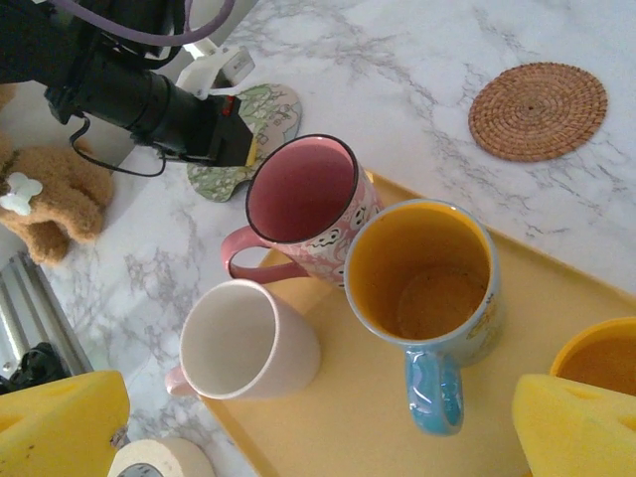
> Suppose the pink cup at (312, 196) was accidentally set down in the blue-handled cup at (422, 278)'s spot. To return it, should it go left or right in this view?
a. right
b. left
b
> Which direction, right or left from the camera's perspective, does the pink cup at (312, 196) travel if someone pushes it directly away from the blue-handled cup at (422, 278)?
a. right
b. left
b
